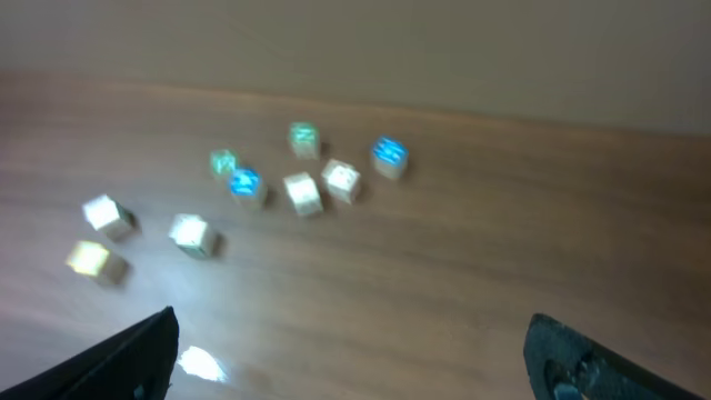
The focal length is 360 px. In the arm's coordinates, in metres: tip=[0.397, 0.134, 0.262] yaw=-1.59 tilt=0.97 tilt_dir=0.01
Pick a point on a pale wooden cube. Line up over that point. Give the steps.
Pale wooden cube: at (341, 177)
Going straight down, the gripper lands at: (366, 392)
Offset right in the image ≈ -0.026 m
Offset up in the image ≈ 0.220 m
Image right, in the arm's axes = (cos(yaw), sin(yaw)) = (cos(-1.59), sin(-1.59)) = (-0.019, -1.000)
Image up, in the arm's axes = (-sin(yaw), cos(yaw)) = (1.000, -0.019)
Move = offset right × image right + offset up × image up = -0.026 × (-0.019, -1.000) + 0.220 × (1.000, -0.019) = (0.220, 0.022) m
Target = tip + move = (0.397, 0.134) + (0.220, 0.022) = (0.617, 0.156) m
Distance to move = √(0.220² + 0.022²) = 0.221 m
Lined up before the move (within 0.02 m)? 0.221 ≥ 0.02, so no
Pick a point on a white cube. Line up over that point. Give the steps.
White cube: at (302, 189)
Going straight down, the gripper lands at: (366, 392)
Offset right in the image ≈ -0.070 m
Offset up in the image ≈ 0.204 m
Image right, in the arm's axes = (cos(yaw), sin(yaw)) = (cos(-1.59), sin(-1.59)) = (-0.019, -1.000)
Image up, in the arm's axes = (-sin(yaw), cos(yaw)) = (1.000, -0.019)
Move = offset right × image right + offset up × image up = -0.070 × (-0.019, -1.000) + 0.204 × (1.000, -0.019) = (0.205, 0.066) m
Target = tip + move = (0.397, 0.134) + (0.205, 0.066) = (0.602, 0.200) m
Distance to move = √(0.205² + 0.066²) = 0.215 m
Lined up before the move (within 0.02 m)? 0.215 ≥ 0.02, so no
